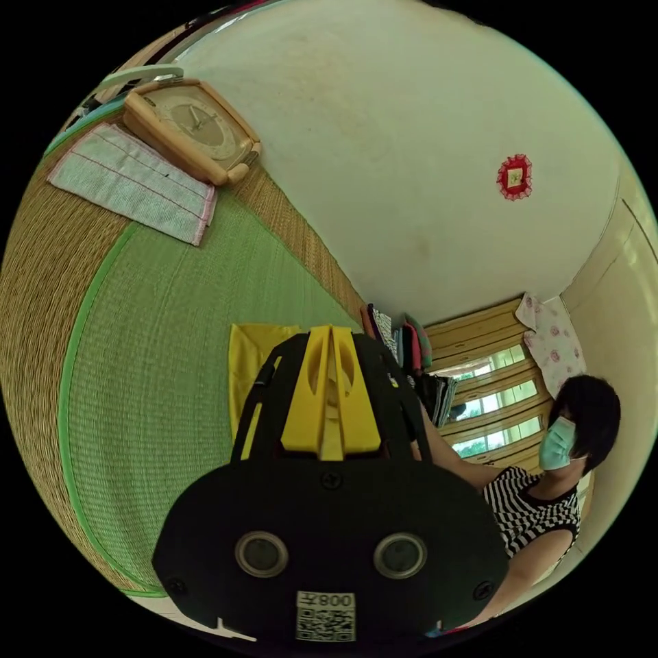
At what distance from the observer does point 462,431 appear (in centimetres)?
162.6

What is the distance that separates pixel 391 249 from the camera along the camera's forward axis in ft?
3.603

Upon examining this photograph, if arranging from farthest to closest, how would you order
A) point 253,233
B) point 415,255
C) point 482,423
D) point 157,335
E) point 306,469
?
point 482,423, point 415,255, point 253,233, point 157,335, point 306,469

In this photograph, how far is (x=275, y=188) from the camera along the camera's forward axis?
2.151 feet

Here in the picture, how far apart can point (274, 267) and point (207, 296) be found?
271 mm

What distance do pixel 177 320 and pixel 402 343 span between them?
1779mm

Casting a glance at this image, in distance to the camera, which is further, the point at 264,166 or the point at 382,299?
the point at 382,299

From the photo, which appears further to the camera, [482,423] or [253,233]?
[482,423]

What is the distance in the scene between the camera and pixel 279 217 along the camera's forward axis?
2.114 feet

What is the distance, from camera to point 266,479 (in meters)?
0.046

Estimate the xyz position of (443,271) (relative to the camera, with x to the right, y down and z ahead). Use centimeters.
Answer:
(88.0, -48.4, 130.3)

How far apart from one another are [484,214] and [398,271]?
2.363 feet

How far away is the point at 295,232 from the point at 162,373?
2.382 feet

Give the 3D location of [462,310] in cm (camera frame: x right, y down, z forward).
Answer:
(155.8, -26.6, 196.1)

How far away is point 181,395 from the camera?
0.227 meters

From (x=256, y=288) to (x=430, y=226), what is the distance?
40.88 inches

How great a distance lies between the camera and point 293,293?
61.0 centimetres

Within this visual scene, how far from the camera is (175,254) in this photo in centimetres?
25.9

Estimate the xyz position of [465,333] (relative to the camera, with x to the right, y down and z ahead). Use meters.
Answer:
(1.563, 0.001, 1.911)

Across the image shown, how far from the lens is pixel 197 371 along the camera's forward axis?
0.867 ft

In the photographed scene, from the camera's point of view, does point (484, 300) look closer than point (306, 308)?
No

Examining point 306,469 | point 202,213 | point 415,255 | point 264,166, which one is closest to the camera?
point 306,469

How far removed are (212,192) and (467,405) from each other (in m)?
2.497
